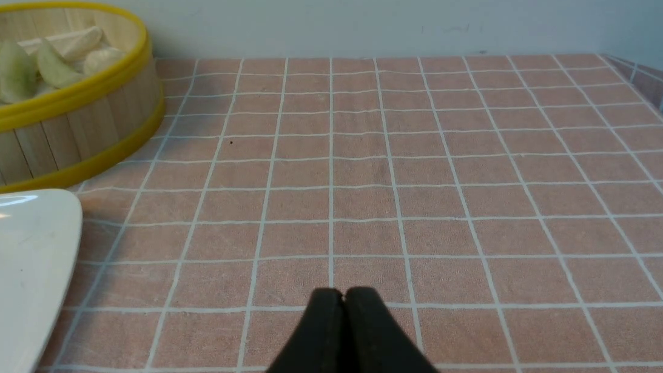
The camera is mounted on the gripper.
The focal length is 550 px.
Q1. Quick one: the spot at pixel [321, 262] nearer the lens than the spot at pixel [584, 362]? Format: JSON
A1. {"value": false}

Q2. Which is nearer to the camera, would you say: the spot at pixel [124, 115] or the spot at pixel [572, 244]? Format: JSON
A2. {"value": "spot at pixel [572, 244]"}

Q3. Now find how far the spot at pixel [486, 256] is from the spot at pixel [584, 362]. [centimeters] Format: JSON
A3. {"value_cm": 8.4}

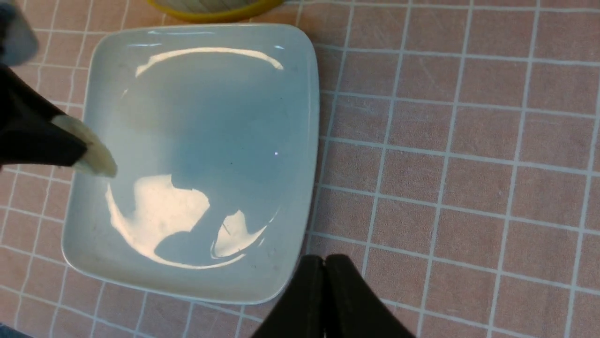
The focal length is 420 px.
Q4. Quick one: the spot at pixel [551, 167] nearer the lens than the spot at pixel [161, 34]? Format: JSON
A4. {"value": true}

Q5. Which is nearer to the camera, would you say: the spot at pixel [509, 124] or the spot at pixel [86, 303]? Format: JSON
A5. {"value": "spot at pixel [509, 124]"}

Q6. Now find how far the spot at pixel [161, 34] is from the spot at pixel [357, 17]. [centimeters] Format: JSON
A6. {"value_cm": 18.4}

